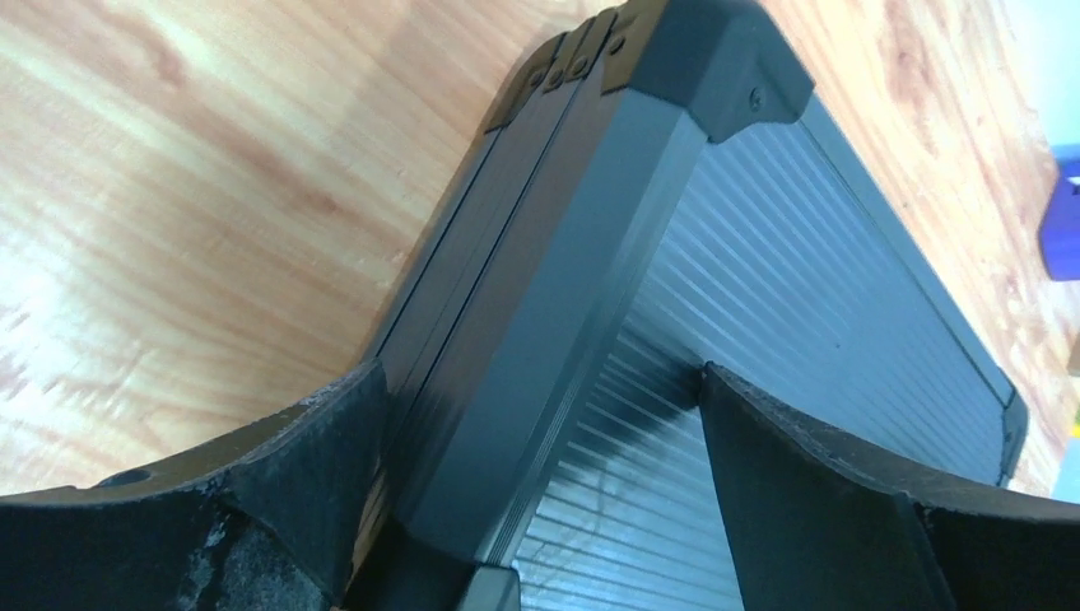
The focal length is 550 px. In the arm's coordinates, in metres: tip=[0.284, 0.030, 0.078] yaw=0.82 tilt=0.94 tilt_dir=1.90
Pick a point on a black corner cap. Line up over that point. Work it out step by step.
Black corner cap: at (699, 51)
Going straight down, the gripper lands at: (544, 375)
Gap right in the picture ≈ 0.024 m
Gap up in the picture ≈ 0.081 m
Picture right, in the arm's axes = (cos(yaw), sin(yaw)) = (cos(0.82), sin(0.82)) = (0.682, 0.731)
Picture up, in the arm's axes = (-sin(yaw), cos(yaw)) = (-0.731, 0.682)
Move = gap right × picture right + gap up × picture up = 0.024 × (0.682, 0.731) + 0.081 × (-0.731, 0.682) = (-0.043, 0.073) m
New position = tip + move = (0.284, 0.030) + (-0.043, 0.073) = (0.241, 0.103) m
Length of the move = √((-0.043)² + 0.073²) = 0.085 m
Lined up to begin with (within 0.02 m)? 0.085 ≥ 0.02, so no
